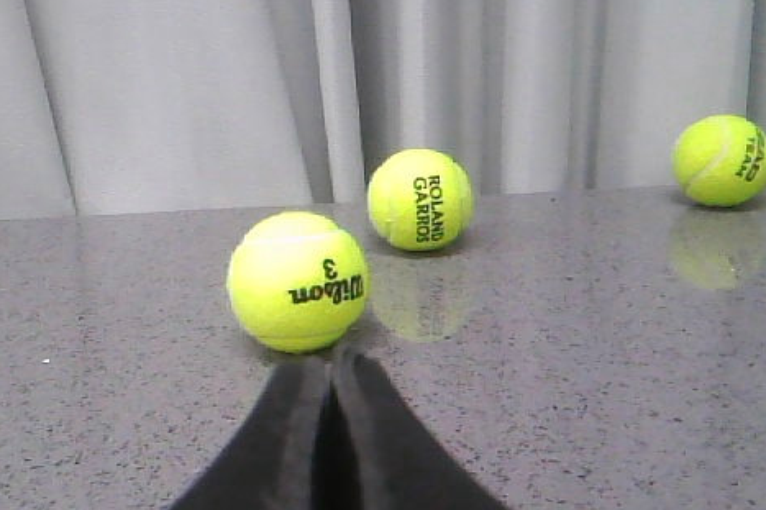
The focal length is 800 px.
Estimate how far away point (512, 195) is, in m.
0.666
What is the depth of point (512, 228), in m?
0.576
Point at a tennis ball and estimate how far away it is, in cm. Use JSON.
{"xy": [297, 274], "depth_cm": 36.6}
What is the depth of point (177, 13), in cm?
62.5
